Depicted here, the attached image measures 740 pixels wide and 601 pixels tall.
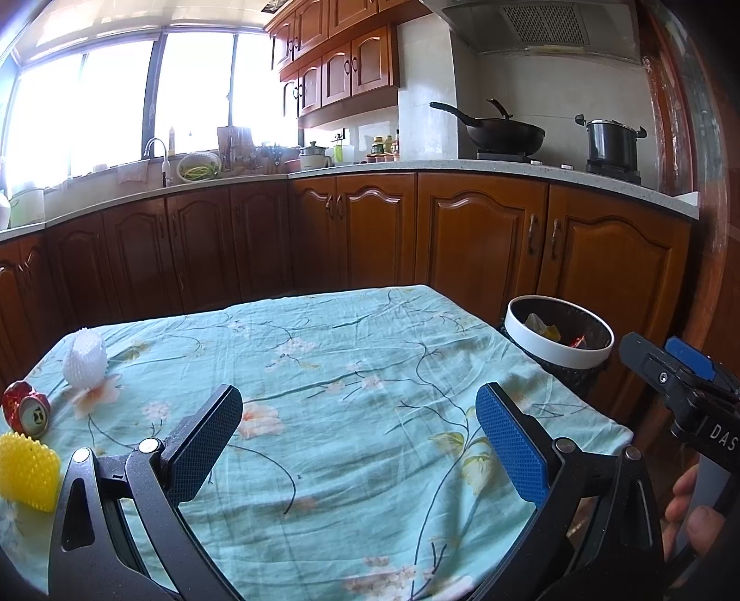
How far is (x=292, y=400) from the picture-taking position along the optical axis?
28.6cm

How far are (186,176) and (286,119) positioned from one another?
3.087 ft

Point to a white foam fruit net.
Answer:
(85, 358)

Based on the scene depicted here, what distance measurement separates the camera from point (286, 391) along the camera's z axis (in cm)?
30.0

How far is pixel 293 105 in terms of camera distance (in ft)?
5.693

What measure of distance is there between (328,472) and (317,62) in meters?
2.152

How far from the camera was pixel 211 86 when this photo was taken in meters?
1.515

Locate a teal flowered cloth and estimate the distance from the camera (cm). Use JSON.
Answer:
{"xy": [332, 370], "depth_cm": 33.8}

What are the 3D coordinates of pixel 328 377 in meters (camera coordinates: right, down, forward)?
(-0.033, 0.085, 0.323)

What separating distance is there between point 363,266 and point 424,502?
1127 mm

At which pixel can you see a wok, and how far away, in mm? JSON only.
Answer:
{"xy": [499, 131], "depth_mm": 772}

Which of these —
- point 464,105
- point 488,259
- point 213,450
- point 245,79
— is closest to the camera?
point 213,450

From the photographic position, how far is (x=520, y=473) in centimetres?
6.7

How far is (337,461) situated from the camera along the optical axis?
0.213 metres

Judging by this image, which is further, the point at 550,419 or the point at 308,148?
the point at 308,148

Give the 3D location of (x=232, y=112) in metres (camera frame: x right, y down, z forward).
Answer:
(-0.967, -1.498, 1.710)

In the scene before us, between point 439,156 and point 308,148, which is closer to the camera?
point 439,156

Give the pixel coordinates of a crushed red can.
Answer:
(26,409)

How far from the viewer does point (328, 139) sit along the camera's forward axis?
78.00 inches

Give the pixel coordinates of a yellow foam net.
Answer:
(26, 468)

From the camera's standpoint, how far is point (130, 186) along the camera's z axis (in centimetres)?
128.3

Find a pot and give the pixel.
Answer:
(611,143)

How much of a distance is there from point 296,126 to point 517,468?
102.77 inches
